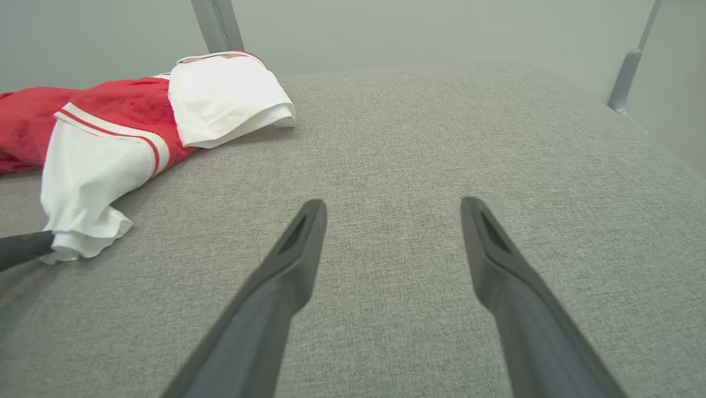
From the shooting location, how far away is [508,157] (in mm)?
270

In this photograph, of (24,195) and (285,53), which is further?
(285,53)

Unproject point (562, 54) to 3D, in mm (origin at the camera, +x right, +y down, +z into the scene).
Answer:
(517, -356, 778)

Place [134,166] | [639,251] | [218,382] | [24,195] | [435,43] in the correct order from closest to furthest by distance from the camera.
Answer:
[218,382]
[639,251]
[134,166]
[24,195]
[435,43]

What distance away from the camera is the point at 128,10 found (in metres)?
0.672

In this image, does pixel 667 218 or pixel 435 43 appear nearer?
pixel 667 218

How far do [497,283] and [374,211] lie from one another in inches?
6.30

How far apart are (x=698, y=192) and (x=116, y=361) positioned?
39.3 centimetres

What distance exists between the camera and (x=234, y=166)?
28.4cm

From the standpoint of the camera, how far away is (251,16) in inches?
27.56

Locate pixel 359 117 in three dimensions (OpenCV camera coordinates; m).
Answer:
(0.007, -0.081, 0.333)

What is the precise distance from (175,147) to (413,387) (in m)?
0.249

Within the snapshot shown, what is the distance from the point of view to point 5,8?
0.651m

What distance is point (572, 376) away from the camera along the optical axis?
0.186ft

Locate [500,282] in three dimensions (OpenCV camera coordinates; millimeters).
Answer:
(34, 19, 77)

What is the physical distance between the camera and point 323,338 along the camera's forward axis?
7.11 inches

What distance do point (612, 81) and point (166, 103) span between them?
103.4cm

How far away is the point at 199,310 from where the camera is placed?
0.197 meters

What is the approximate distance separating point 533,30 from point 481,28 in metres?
0.129

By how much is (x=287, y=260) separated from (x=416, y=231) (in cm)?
14.7

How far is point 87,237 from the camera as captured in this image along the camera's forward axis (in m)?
0.227

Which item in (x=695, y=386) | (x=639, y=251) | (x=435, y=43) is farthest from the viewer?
(x=435, y=43)
